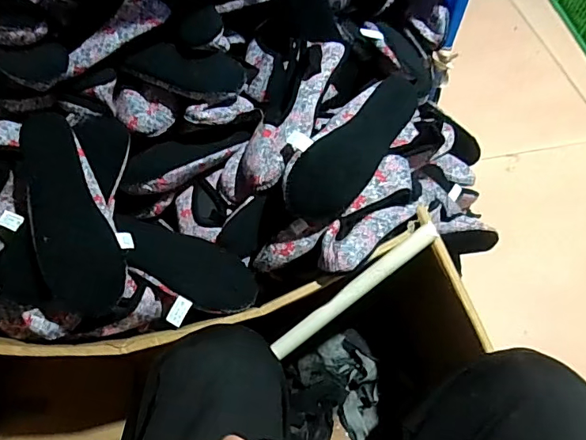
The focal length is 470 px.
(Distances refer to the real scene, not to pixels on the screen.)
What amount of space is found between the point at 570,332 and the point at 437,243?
0.470 m

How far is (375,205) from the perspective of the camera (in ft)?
2.153

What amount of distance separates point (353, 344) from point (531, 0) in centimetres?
134.9

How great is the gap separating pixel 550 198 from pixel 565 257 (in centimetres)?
16.2

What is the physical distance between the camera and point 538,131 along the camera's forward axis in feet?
4.009

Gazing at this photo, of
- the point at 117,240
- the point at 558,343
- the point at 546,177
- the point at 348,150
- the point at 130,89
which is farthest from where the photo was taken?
the point at 546,177

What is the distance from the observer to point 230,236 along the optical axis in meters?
0.673

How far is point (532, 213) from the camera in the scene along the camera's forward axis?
3.461ft

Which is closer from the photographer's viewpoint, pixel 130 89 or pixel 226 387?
pixel 226 387

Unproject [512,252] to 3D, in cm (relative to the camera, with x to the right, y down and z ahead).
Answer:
(45.1, 6.7, 98.2)

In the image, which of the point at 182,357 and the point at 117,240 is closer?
the point at 182,357

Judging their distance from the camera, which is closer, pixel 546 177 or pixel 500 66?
pixel 546 177

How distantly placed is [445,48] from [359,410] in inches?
25.95

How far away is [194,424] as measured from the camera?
0.425 m

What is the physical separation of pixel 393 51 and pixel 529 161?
0.573 meters

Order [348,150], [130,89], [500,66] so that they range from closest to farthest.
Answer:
[348,150] → [130,89] → [500,66]

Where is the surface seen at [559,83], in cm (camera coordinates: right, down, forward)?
(73.9, -37.9, 133.0)

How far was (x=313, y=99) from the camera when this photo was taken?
2.240 feet

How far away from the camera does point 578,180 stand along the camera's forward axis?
3.704 feet

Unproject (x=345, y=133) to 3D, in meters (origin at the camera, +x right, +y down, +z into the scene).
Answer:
(0.071, -0.117, 0.641)

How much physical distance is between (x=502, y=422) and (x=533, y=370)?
0.055 m

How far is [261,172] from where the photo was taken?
65.6 centimetres

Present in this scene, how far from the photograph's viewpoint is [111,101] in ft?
2.372
